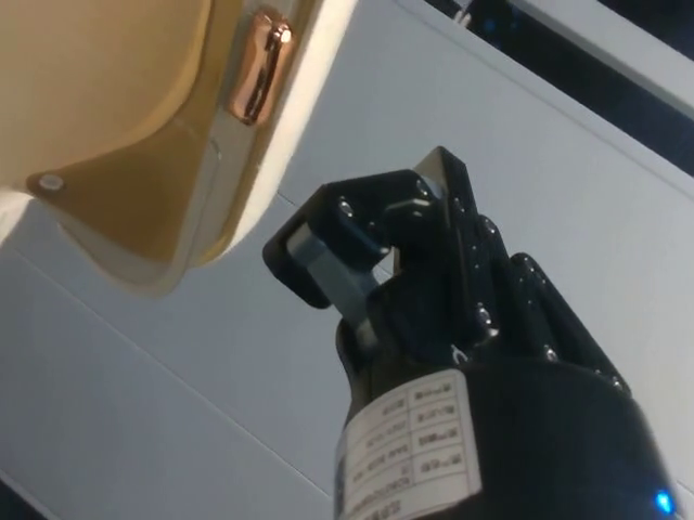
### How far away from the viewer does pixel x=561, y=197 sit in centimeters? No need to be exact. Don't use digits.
One hundred twenty-six centimetres

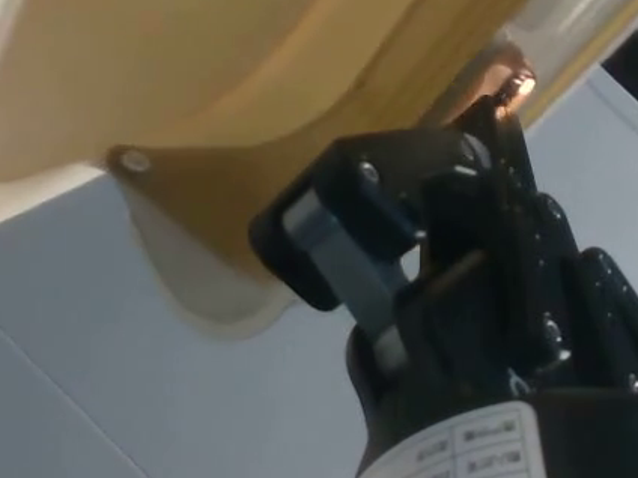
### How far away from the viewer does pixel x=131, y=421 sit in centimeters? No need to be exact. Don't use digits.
One hundred thirty-six centimetres

